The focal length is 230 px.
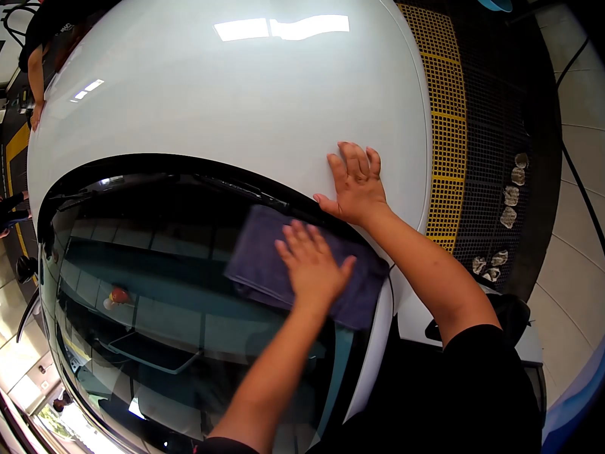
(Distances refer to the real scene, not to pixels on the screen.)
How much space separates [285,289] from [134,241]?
3.374 feet

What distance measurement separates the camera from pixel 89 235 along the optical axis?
873 millimetres

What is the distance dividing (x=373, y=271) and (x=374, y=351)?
188mm

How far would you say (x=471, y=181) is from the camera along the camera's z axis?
1.221 m

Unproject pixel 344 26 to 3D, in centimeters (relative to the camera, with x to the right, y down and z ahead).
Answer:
(15.4, -63.5, 53.6)

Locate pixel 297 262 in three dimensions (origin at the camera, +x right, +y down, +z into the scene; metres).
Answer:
(-0.009, 0.066, 0.433)

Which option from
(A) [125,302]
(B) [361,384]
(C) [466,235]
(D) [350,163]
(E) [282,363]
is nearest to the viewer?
(E) [282,363]

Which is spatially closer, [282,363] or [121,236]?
[282,363]

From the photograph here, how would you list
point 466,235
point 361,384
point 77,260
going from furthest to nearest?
point 466,235 → point 77,260 → point 361,384

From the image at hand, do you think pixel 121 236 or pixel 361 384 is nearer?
pixel 361 384

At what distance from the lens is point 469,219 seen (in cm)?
130.6

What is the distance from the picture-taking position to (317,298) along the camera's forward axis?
0.403 metres

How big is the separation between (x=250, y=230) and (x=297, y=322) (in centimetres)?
19.0

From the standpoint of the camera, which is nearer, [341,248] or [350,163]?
[350,163]

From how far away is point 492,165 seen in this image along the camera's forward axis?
113.5 cm

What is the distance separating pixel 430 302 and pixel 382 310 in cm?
19.8

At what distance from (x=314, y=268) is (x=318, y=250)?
0.122 ft

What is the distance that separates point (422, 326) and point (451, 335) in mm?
312

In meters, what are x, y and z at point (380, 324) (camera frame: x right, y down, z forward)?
(0.176, 0.217, 0.469)

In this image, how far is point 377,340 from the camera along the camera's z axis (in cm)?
46.3

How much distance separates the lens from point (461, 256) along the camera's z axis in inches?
55.29

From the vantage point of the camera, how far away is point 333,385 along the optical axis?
1.483 ft

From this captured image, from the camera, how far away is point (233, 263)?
426 millimetres
